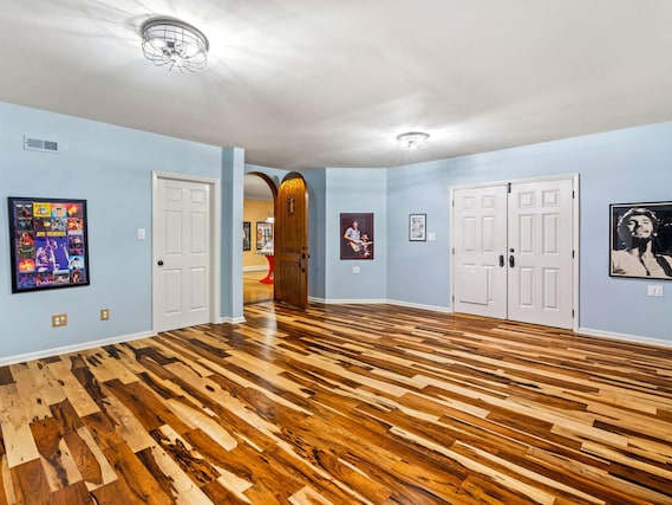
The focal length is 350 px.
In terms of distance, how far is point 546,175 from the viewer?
16.6 feet

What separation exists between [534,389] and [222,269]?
418cm

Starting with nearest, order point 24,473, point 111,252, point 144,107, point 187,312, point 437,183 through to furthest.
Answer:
point 24,473 < point 144,107 < point 111,252 < point 187,312 < point 437,183

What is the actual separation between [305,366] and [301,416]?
3.29 feet

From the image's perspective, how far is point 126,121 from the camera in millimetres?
3956

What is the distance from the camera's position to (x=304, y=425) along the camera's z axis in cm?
244

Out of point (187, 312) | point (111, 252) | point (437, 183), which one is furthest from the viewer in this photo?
point (437, 183)

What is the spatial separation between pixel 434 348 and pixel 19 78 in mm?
4782

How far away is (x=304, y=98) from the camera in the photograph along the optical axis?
3.35 m

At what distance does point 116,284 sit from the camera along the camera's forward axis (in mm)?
4200

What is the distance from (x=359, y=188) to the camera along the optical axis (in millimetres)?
6814

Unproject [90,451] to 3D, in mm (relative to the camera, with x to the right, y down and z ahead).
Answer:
(-1503, 1213, 2086)

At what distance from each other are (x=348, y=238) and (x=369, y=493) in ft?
17.2

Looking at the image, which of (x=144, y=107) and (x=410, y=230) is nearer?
(x=144, y=107)

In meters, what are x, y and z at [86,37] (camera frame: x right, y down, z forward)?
(-1.65, -1.42, 2.26)

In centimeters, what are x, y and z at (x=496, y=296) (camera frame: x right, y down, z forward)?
(253, 69, 564)

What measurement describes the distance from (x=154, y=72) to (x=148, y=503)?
296cm

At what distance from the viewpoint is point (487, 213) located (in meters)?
5.69

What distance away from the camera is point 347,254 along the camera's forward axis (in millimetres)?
6821

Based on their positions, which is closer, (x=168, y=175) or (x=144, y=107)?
(x=144, y=107)

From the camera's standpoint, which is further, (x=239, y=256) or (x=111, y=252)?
(x=239, y=256)

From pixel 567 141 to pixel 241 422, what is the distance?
5.25 m

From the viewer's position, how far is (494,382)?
3.20 metres
